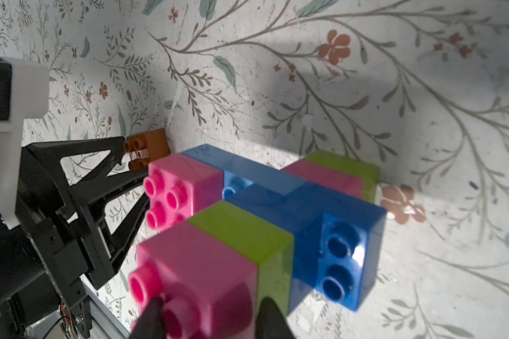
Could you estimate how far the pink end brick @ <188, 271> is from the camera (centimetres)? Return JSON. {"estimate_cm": 9.0}
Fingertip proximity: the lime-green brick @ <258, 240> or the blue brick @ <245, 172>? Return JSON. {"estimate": "lime-green brick"}
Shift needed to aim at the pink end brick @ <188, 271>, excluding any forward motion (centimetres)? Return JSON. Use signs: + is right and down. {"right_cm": -0.8, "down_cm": -1.5}
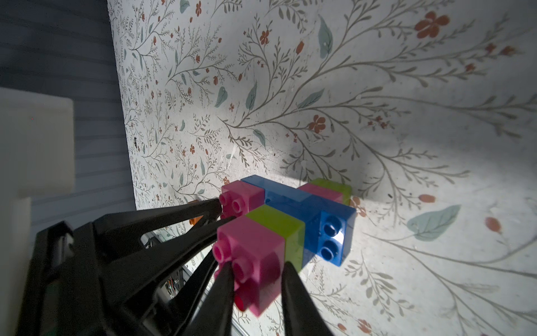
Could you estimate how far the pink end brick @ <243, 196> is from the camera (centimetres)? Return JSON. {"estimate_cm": 14.4}
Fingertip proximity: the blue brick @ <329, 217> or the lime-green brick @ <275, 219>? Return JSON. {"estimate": "lime-green brick"}
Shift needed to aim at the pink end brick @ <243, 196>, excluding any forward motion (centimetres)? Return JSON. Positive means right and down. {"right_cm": -1.4, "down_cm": -0.3}
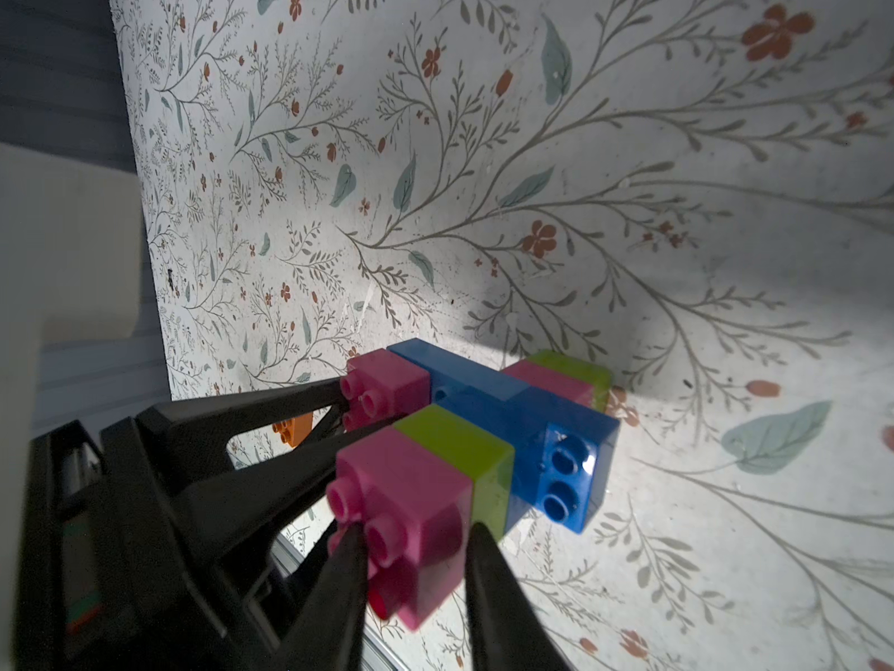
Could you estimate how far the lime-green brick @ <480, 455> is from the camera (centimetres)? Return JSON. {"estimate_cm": 10.2}
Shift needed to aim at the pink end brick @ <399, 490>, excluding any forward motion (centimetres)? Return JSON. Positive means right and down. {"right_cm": -0.6, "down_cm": -1.7}
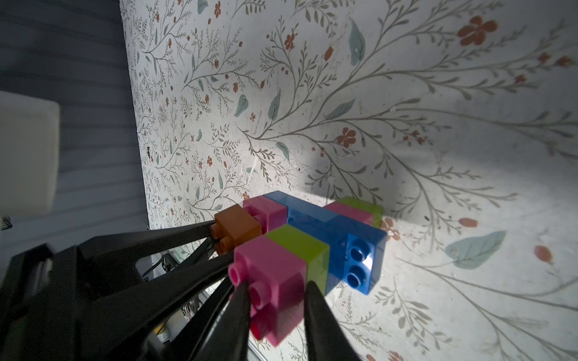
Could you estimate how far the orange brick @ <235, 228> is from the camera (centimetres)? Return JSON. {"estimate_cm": 13.1}
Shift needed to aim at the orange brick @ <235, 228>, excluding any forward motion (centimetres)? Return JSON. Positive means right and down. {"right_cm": -3.0, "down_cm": -0.1}
